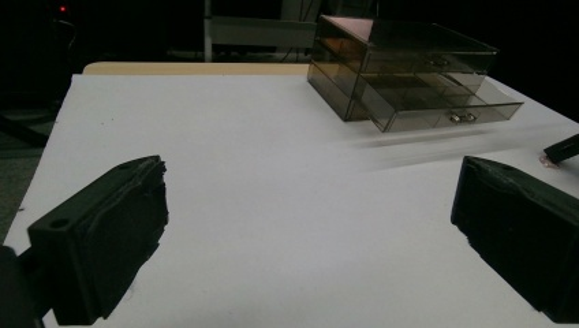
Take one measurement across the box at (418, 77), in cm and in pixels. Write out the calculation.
Physical size ≈ 27.8 cm
Edges: (309, 70), (489, 82)
Size in pixels = √((489 - 309)² + (82 - 70)²) = 180 px
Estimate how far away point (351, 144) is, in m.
0.372
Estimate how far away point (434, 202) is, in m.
0.311
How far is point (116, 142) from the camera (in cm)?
30.3
